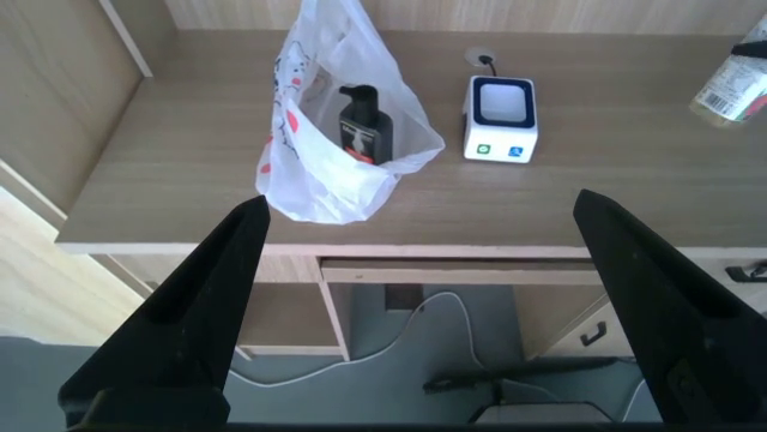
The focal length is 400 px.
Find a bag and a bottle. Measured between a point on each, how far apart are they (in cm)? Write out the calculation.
Bag: at (326, 187), depth ~ 46.7 cm
Bottle: at (366, 124), depth ~ 48.6 cm
Difference across the image ~ 9.1 cm
Depth difference = 48.6 - 46.7 = 1.9 cm
Distance = sqrt(difference across the image**2 + depth difference**2) = sqrt(9.1**2 + 1.9**2) = 9.3 cm
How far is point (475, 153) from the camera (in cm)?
57.8
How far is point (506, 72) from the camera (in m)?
0.711
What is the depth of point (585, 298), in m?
0.804
